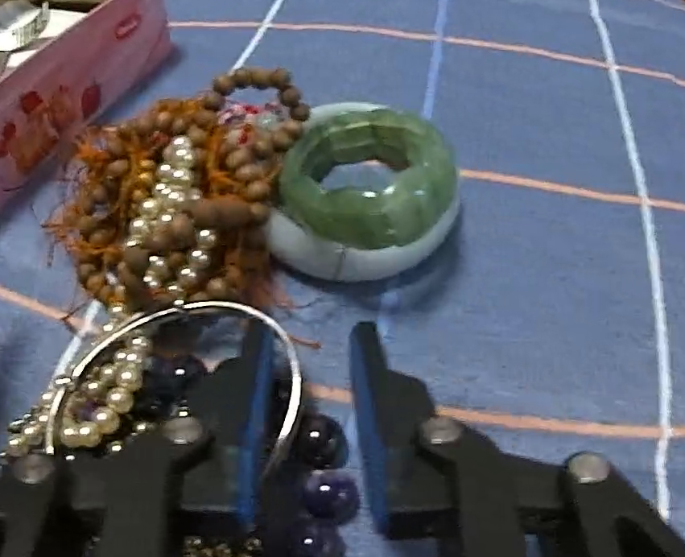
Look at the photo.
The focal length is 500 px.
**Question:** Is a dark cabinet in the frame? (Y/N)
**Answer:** N.

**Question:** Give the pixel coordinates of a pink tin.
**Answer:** (14, 146)

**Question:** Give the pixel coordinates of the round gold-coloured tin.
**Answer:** Round gold-coloured tin not found.

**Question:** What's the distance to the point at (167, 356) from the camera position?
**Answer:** 13 cm.

